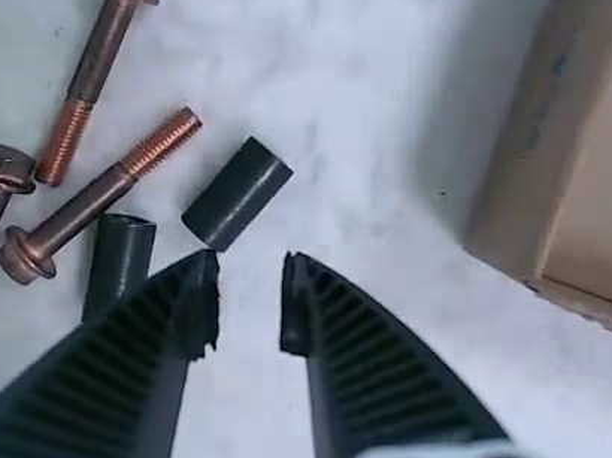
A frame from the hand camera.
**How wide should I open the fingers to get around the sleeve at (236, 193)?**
approximately 1.8 cm

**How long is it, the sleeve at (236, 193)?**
approximately 3.6 cm

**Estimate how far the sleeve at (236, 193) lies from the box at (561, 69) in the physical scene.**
approximately 10.5 cm

